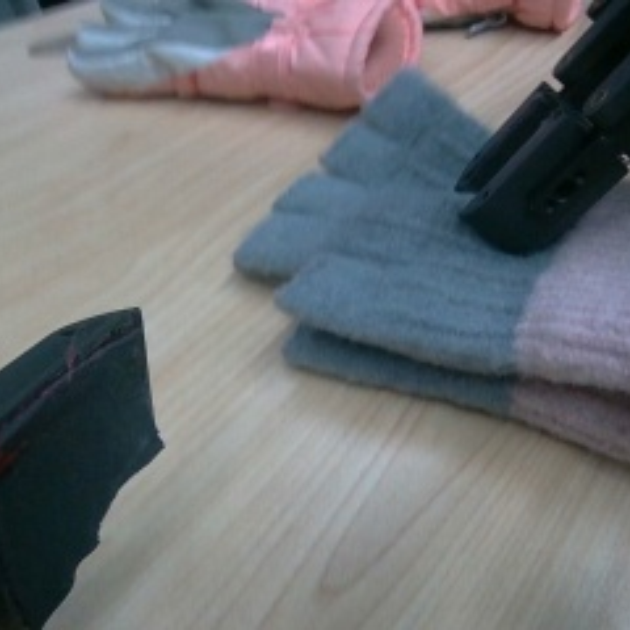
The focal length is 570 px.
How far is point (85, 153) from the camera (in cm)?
27.4
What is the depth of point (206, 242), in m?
0.215
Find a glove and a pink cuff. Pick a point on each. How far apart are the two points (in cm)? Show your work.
Glove: pixel (300, 51), depth ≈ 26.5 cm
Pink cuff: pixel (337, 45), depth ≈ 25.7 cm
Gap in the image plane ≈ 1.8 cm
Depth gap = 26.5 − 25.7 = 0.8 cm
Total distance = √(gap in the image plane² + depth gap²) = √(1.8² + 0.8²) = 2.0 cm
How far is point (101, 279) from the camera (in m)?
0.203
